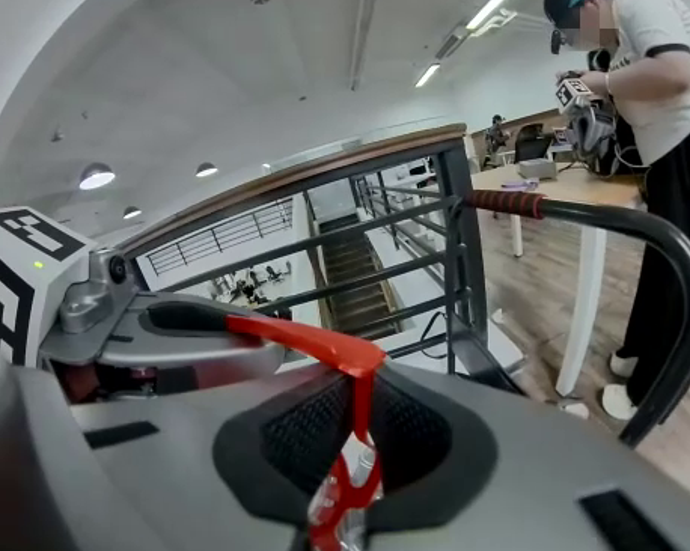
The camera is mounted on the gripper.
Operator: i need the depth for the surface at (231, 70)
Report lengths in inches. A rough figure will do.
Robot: about 114 in
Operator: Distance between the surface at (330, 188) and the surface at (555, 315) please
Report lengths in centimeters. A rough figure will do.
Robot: about 672 cm
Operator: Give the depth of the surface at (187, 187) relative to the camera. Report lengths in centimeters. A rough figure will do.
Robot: about 559 cm
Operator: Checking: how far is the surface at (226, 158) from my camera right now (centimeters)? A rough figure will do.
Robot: about 534 cm
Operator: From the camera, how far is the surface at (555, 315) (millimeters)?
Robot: about 973 mm
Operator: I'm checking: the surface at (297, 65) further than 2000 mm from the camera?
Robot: yes
